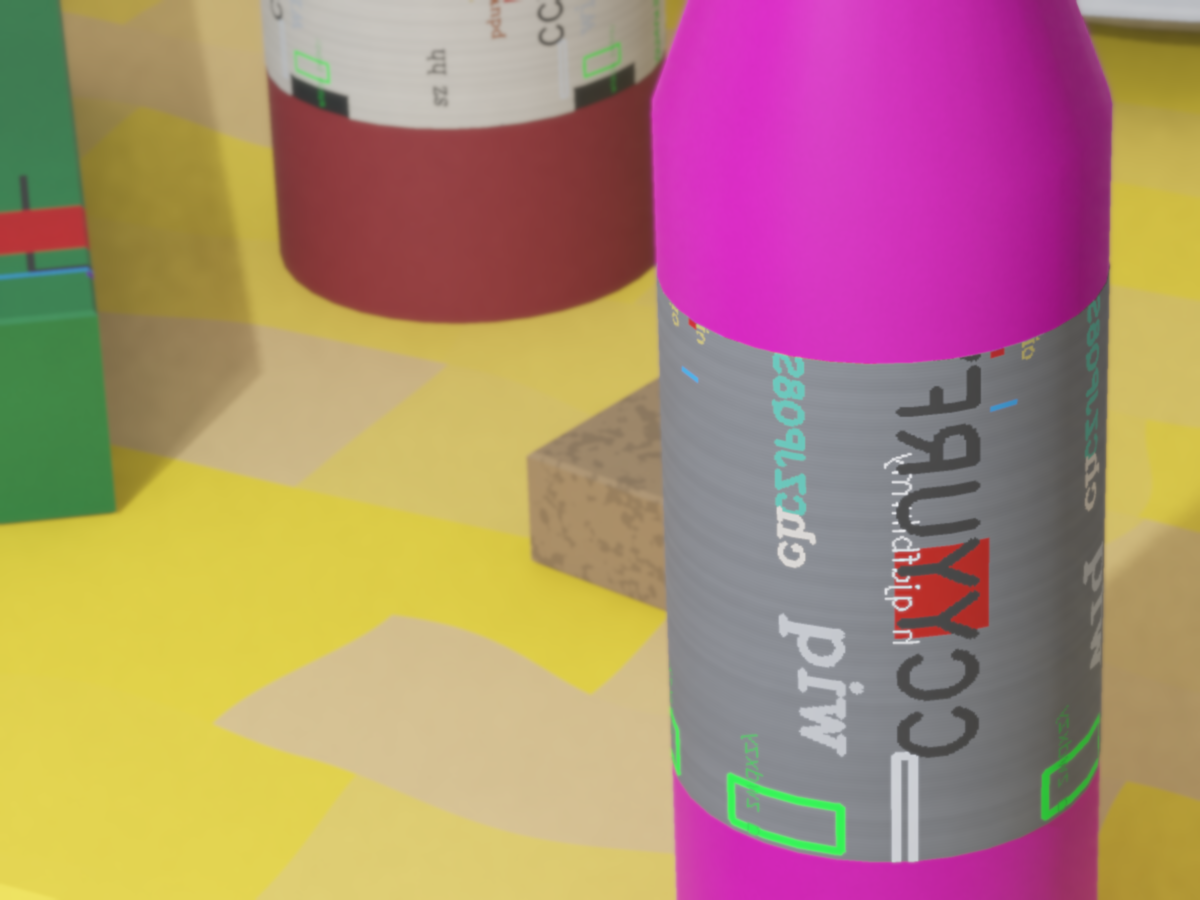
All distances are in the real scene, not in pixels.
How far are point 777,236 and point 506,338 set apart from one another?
275 millimetres

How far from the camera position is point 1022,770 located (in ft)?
2.023

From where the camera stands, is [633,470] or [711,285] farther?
[633,470]

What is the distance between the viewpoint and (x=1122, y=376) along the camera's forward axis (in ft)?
2.718

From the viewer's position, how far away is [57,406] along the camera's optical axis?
0.783 metres

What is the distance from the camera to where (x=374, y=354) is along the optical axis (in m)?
0.846

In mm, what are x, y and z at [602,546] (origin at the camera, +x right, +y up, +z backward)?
(0, -16, -761)

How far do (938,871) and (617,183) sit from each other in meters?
0.264

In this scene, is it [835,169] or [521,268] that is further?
[521,268]

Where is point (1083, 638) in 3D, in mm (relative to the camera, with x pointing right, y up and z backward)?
(65, -25, -618)

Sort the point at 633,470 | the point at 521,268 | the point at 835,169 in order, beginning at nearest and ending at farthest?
the point at 835,169 → the point at 633,470 → the point at 521,268

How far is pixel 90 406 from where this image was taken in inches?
30.87

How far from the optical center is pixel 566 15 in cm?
83.3

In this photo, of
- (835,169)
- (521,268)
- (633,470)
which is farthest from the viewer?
(521,268)

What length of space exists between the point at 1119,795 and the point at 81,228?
219 millimetres

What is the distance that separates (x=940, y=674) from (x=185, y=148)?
36.4 centimetres

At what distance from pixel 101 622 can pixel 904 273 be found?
0.746 feet

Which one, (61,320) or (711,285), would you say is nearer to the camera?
(711,285)

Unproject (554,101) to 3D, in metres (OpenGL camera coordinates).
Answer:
(-0.008, 0.064, -0.839)

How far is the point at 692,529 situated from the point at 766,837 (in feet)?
0.146

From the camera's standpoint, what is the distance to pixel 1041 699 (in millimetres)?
614

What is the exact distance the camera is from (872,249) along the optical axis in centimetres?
57.5

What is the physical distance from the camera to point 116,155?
3.051 feet
